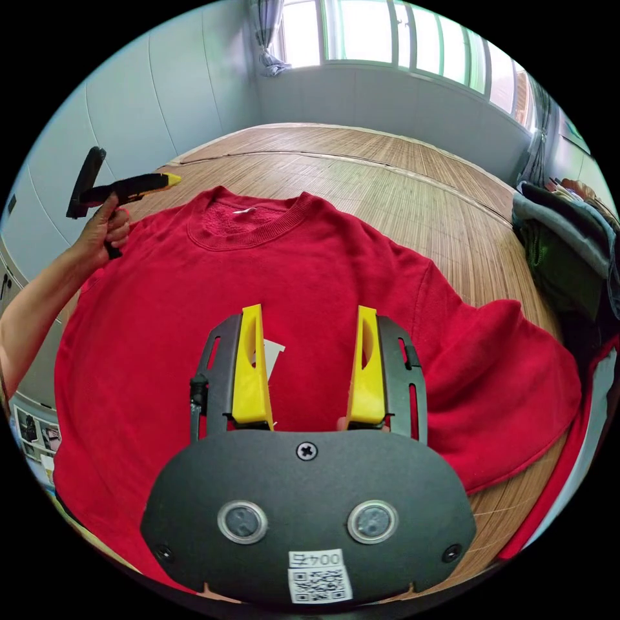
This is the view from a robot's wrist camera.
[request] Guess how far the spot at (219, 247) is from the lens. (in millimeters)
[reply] 198
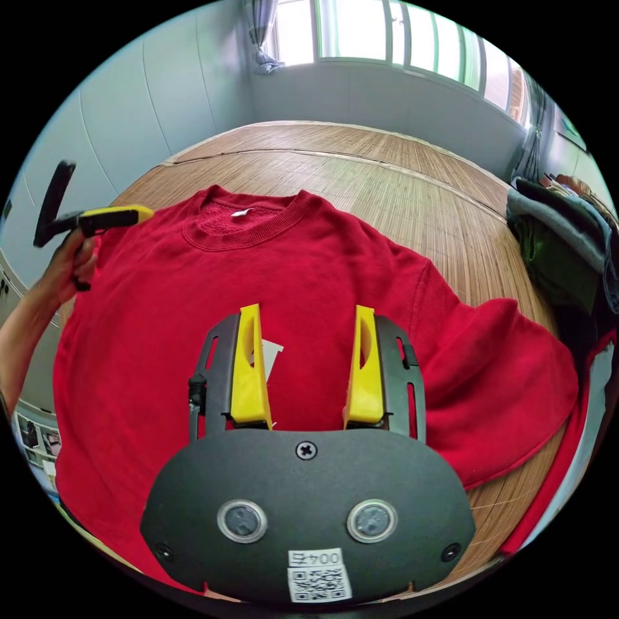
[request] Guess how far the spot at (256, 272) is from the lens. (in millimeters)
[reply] 177
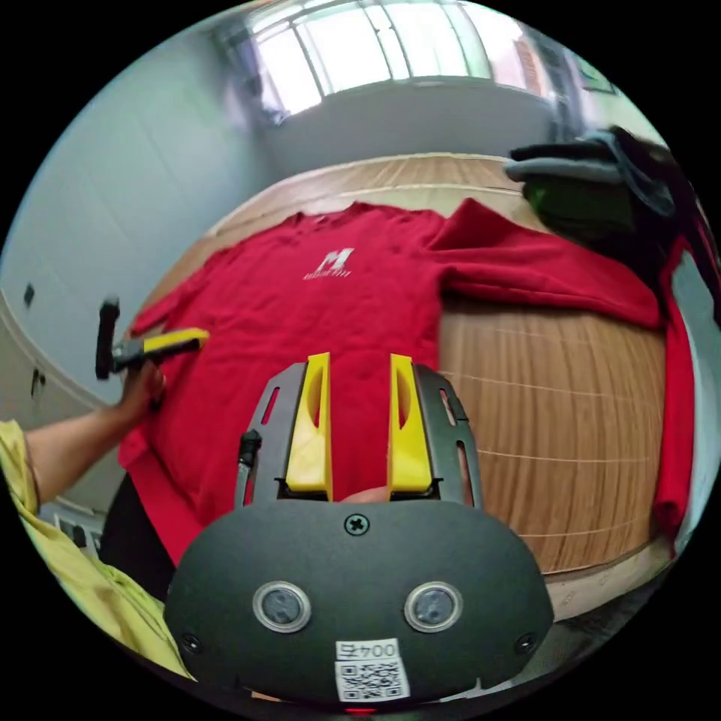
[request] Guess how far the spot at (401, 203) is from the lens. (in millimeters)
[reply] 396
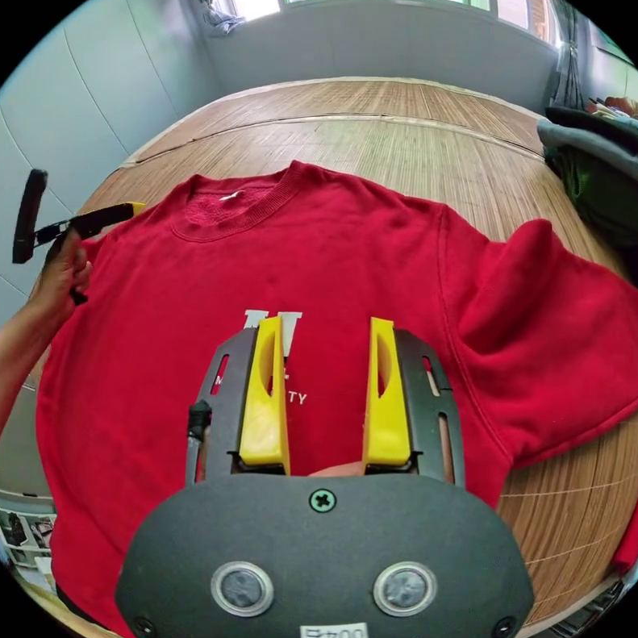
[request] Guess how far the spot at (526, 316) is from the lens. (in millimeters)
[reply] 118
